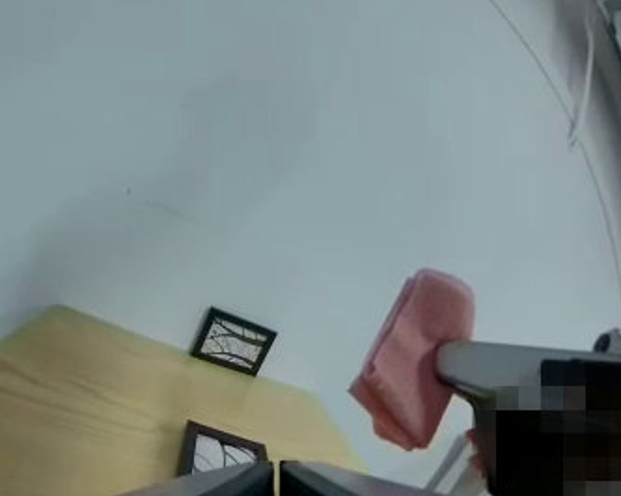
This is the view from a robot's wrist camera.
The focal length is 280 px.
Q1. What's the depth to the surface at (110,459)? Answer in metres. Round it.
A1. 0.17 metres

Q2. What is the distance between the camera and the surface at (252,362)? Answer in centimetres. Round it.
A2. 53 centimetres

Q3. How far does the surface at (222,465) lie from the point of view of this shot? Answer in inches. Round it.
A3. 9 inches

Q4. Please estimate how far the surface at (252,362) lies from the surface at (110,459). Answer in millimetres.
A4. 374 millimetres

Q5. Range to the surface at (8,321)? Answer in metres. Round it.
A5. 0.34 metres

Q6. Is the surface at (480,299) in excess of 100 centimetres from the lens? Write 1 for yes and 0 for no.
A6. 0

